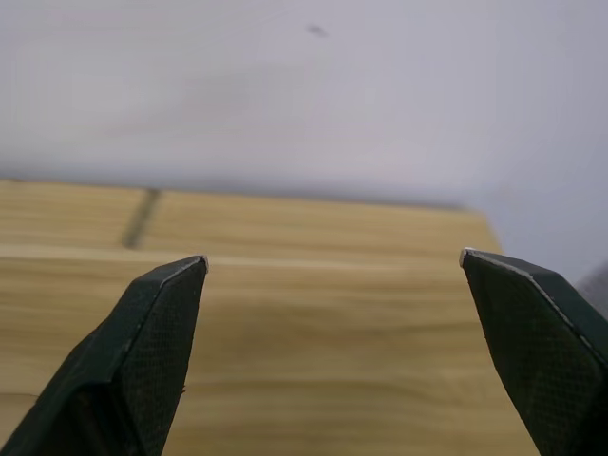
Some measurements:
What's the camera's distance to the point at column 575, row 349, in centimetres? About 6.1 centimetres.
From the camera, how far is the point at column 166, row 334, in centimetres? About 7.5 centimetres.
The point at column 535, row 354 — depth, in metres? About 0.070 metres.
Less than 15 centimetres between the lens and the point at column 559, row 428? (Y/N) Y.
